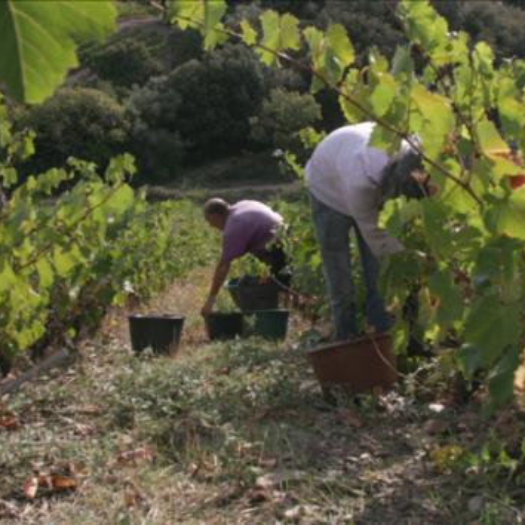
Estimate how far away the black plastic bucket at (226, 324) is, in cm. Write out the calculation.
Edge pixels: (205, 324), (243, 324)
Physical size: about 26.3 cm
Apparent size = 243 - 205 = 38 px
Focal length: about 710 px
Depth = focal length * physical size / apparent size = 710 * 26.3 / 38 = 491.4 cm
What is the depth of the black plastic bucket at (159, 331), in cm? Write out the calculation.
Edge pixels: (128, 328), (183, 328)
Physical size: about 33.4 cm
Apparent size = 183 - 128 = 55 px
Depth = focal length * physical size / apparent size = 710 * 33.4 / 55 = 431.2 cm
